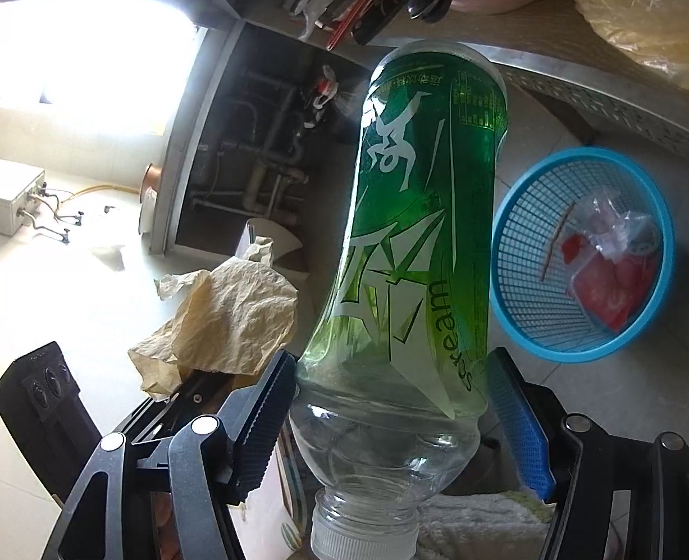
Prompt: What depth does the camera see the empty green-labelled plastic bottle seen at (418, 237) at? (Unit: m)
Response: 0.103 meters

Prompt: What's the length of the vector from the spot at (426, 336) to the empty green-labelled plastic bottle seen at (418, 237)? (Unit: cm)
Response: 3.0 centimeters

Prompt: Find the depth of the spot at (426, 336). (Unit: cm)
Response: 9.5 centimeters

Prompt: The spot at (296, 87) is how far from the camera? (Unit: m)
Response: 1.329 meters

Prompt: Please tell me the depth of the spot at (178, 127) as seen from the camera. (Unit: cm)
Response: 108.3 centimeters

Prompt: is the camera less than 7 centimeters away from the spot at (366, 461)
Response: no

